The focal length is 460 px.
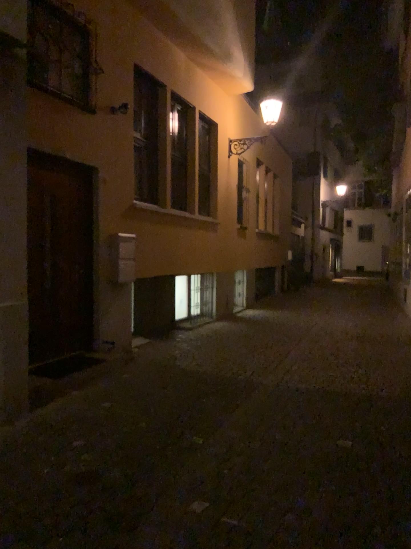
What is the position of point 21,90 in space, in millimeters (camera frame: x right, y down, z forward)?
(-1483, -1441, 3717)

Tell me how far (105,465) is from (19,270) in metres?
1.78

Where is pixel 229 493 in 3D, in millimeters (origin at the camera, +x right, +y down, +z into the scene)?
(154, 1419, 2904)

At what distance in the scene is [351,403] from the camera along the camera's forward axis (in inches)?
179

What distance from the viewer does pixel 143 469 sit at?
3.18 m

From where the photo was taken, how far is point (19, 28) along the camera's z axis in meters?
3.86

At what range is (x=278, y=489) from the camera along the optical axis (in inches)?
116

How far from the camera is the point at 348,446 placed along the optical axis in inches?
141

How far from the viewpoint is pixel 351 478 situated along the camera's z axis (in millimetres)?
3080

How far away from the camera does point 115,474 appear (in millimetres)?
3094

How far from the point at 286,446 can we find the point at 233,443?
42cm

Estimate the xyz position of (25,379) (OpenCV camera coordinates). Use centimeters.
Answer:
(-155, 96, 398)

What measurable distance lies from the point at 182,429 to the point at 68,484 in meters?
1.17

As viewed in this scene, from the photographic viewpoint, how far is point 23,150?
391 cm

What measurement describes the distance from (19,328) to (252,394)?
7.93ft

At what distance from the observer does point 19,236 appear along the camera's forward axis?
154 inches
